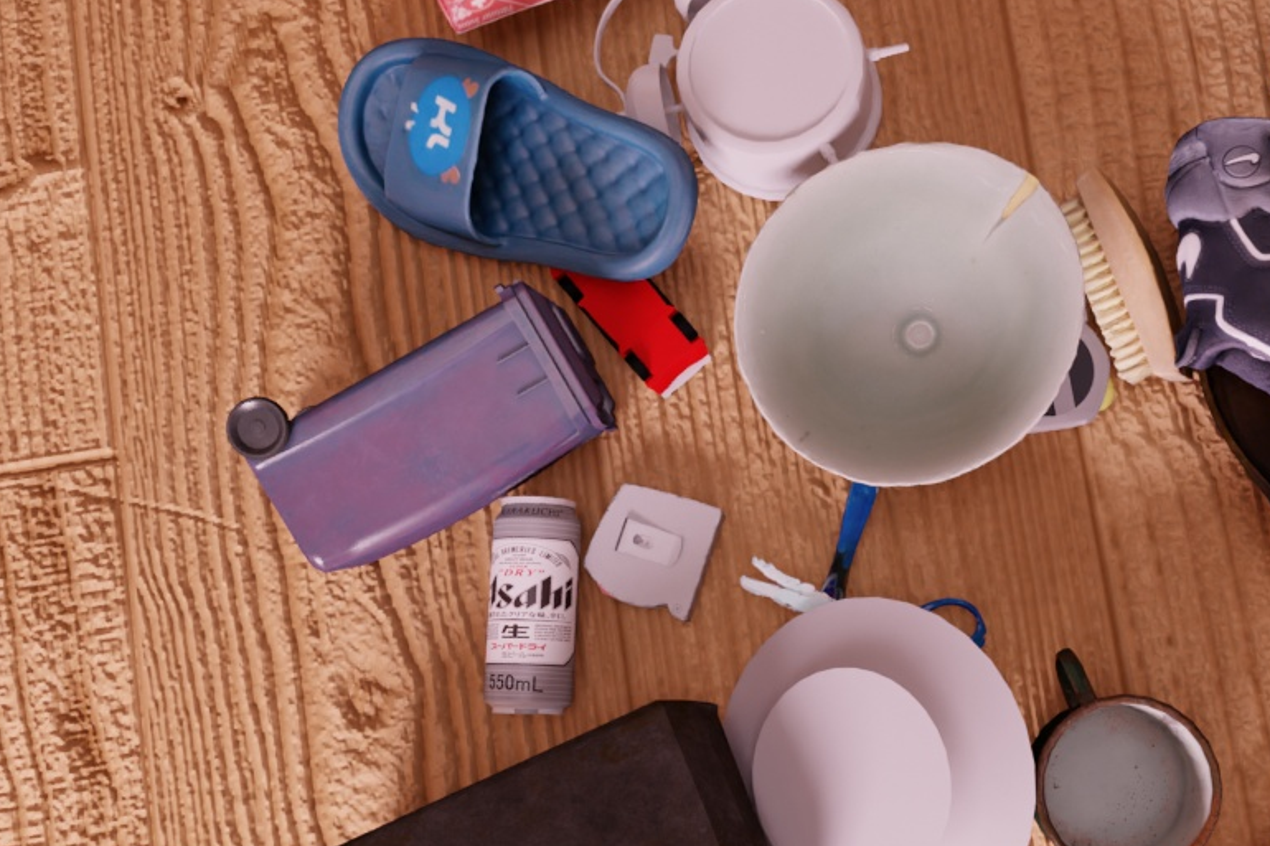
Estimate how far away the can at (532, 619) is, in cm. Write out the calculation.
Opposite edges: (538, 496), (527, 715)
Actual size ~ 11.0 cm
Size in the image = sqrt((538 - 527)**2 + (715 - 496)**2) = 219 px
Focal length ~ 1510 px
Distance = focal length * actual size / size in the image = 1510 * 11.0 / 219 = 75.8 cm
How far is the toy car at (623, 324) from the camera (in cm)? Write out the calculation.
Opposite edges: (556, 270), (667, 397)
Actual size ~ 8.8 cm
Size in the image = sqrt((667 - 556)**2 + (397 - 270)**2) = 169 px
Distance = focal length * actual size / size in the image = 1510 * 8.8 / 169 = 78.6 cm
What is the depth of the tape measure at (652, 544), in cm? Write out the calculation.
Opposite edges: (667, 492), (629, 605)
Actual size ~ 6.1 cm
Size in the image = sqrt((667 - 629)**2 + (605 - 492)**2) = 119 px
Distance = focal length * actual size / size in the image = 1510 * 6.1 / 119 = 77.4 cm
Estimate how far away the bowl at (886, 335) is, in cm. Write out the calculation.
Opposite edges: (731, 315), (1085, 315)
Actual size ~ 17.8 cm
Size in the image = 1085 - 731 = 354 px
Distance = focal length * actual size / size in the image = 1510 * 17.8 / 354 = 75.9 cm
